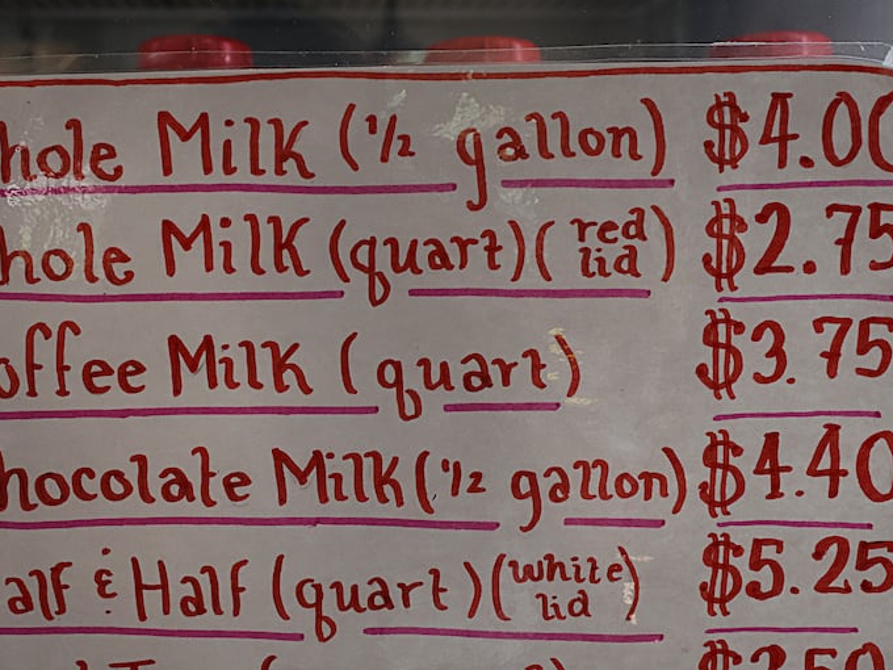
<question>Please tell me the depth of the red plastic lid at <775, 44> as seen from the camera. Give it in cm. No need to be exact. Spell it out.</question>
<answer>Forty-nine centimetres.</answer>
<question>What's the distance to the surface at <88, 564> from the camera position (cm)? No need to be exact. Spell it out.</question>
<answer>Fifty-two centimetres.</answer>
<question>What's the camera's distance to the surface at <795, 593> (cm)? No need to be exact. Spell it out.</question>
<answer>Fifty-one centimetres.</answer>
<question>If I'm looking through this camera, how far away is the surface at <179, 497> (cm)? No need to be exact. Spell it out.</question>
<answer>Fifty-one centimetres.</answer>
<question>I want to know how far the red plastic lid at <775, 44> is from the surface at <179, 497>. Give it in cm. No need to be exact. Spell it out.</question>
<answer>Thirty-one centimetres.</answer>
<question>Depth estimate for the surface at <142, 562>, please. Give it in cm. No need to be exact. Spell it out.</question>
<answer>Fifty-two centimetres.</answer>
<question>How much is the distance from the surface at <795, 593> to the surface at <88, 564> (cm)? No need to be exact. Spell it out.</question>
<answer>Thirty centimetres.</answer>
